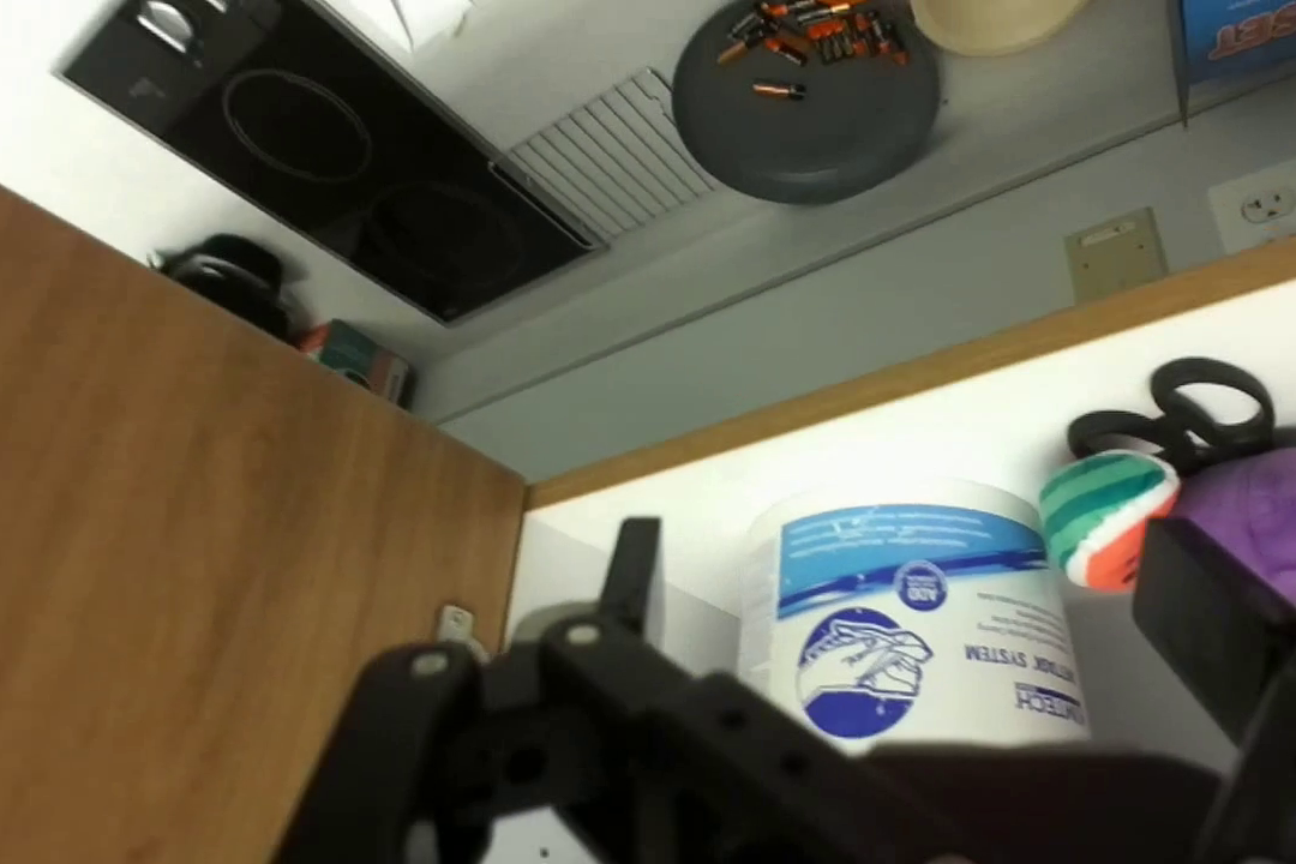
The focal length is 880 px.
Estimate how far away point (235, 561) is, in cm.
34.9
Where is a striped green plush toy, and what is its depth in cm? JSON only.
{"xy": [1102, 510], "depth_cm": 37.5}
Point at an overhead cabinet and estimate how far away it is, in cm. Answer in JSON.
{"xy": [973, 357], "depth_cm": 35.3}
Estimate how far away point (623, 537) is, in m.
0.146
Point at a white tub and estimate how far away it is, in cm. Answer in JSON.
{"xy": [919, 629], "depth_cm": 38.6}
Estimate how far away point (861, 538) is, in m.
0.416
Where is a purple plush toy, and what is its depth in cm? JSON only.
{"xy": [1293, 527], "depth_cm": 34.7}
